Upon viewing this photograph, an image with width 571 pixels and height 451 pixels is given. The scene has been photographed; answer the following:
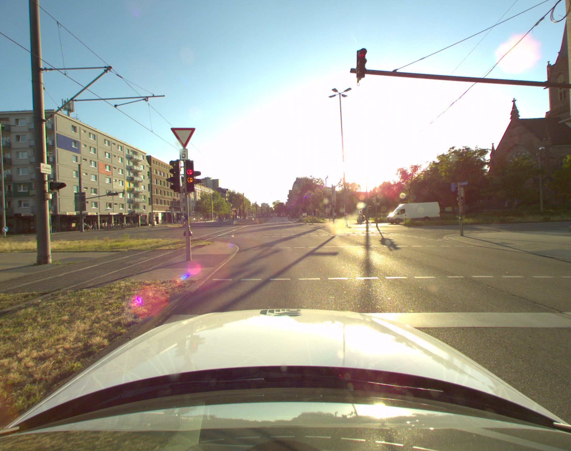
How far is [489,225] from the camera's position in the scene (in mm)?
24587

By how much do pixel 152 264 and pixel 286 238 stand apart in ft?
30.5

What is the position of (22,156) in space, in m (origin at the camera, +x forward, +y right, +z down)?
(41.52, -46.00, -11.79)

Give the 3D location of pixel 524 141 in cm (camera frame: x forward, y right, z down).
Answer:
(6735, 6263, -2180)

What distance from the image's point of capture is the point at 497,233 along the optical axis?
17.3 meters

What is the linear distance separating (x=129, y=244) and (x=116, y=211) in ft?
176

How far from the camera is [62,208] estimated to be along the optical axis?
42656 mm

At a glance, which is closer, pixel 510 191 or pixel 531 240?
pixel 531 240

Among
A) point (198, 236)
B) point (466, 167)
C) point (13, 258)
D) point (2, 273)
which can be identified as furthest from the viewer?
point (466, 167)

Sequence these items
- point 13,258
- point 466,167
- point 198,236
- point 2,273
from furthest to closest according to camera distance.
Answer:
point 466,167, point 198,236, point 13,258, point 2,273

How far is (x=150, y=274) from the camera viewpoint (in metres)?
6.77

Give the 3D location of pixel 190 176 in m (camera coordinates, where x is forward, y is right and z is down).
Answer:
(8.42, -3.29, -1.66)

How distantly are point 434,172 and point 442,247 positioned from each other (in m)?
57.7

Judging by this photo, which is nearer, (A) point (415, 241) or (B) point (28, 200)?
(A) point (415, 241)

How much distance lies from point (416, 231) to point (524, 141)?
73352 mm

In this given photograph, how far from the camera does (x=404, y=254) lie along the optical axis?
9.45 m

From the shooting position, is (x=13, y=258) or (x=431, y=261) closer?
(x=431, y=261)

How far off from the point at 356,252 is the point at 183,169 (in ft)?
23.7

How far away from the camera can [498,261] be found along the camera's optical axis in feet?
26.5

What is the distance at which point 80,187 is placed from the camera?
137 feet

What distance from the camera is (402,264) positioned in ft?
24.7

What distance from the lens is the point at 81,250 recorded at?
12.0 meters

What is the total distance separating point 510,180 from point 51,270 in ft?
186
